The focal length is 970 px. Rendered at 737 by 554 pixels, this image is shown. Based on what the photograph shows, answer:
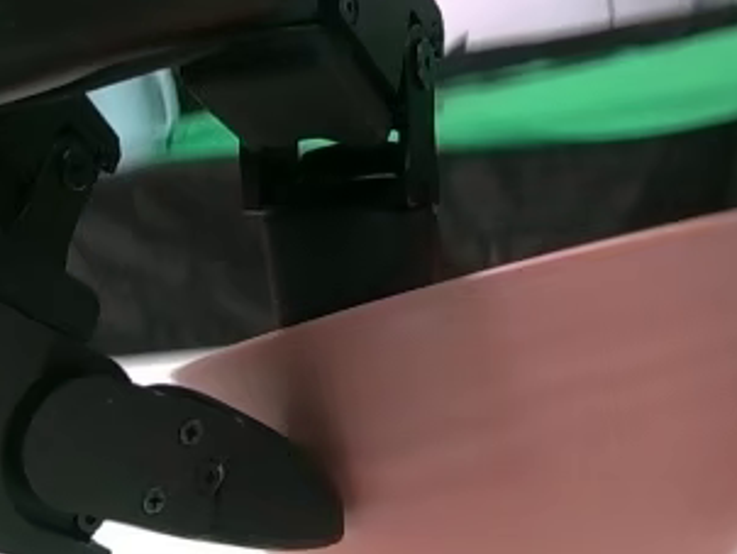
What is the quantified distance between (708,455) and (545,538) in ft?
0.080

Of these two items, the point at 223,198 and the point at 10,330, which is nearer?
the point at 10,330

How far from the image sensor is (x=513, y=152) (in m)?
0.716

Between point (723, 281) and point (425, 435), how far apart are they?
43mm

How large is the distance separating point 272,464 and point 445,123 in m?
0.654

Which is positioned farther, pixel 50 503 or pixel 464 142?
pixel 464 142

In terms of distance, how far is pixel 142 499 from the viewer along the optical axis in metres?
0.112

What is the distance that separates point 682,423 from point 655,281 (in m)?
0.020

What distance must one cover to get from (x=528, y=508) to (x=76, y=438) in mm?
60

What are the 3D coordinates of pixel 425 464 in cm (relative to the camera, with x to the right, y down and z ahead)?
(0.7, 2.5, 12.9)

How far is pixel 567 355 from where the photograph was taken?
0.122m

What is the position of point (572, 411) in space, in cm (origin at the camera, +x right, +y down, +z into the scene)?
(2.5, 1.7, 12.4)

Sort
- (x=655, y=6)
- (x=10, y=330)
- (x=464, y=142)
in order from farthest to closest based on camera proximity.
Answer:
(x=655, y=6)
(x=464, y=142)
(x=10, y=330)

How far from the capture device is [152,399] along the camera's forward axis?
0.373 feet

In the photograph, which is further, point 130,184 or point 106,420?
point 130,184

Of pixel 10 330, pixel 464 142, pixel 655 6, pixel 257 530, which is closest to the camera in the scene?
pixel 10 330

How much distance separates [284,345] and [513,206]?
60.7 cm

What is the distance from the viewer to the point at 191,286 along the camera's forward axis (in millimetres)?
806

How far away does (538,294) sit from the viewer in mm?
121

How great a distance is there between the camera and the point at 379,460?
0.131m

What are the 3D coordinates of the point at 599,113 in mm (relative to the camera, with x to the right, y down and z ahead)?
(165, -118, 707)

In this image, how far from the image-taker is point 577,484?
0.419 feet

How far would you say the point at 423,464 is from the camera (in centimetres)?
12.9
